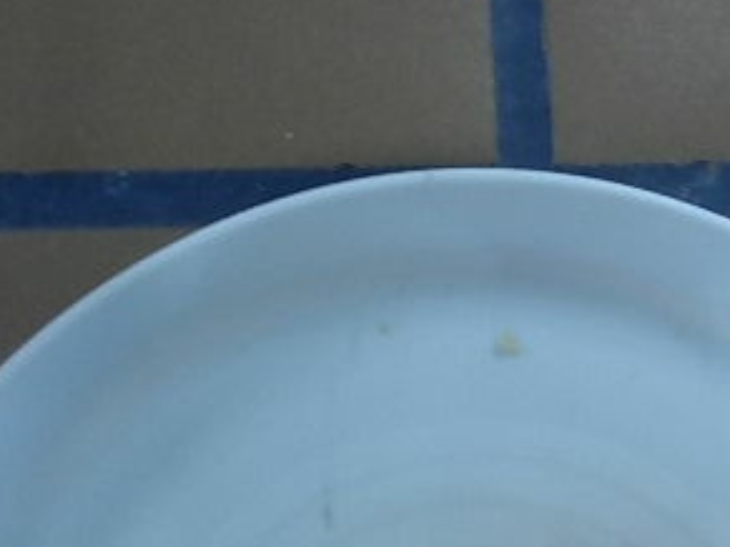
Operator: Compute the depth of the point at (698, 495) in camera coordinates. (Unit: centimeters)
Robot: 17.8 centimeters or so.
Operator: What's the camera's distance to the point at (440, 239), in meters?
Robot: Approximately 0.178 meters.
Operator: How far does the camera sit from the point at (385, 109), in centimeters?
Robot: Maybe 19.8 centimeters.
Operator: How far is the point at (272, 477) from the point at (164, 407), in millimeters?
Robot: I'd say 19 millimeters.
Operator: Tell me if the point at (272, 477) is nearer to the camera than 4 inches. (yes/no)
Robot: no
